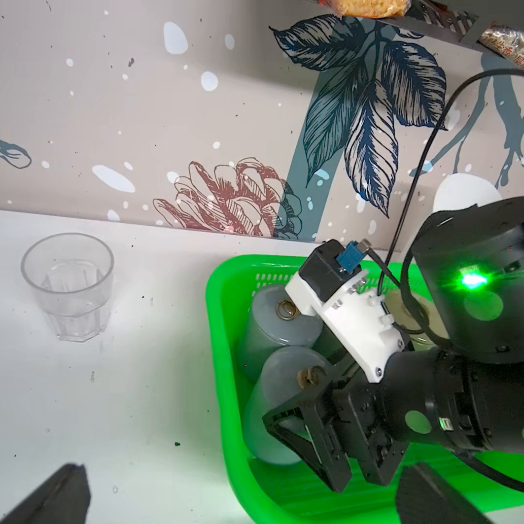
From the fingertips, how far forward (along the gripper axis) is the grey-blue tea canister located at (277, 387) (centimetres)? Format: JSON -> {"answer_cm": 14.9}
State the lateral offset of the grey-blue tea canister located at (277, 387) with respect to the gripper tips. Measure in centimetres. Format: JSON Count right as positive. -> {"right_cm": 2.7}
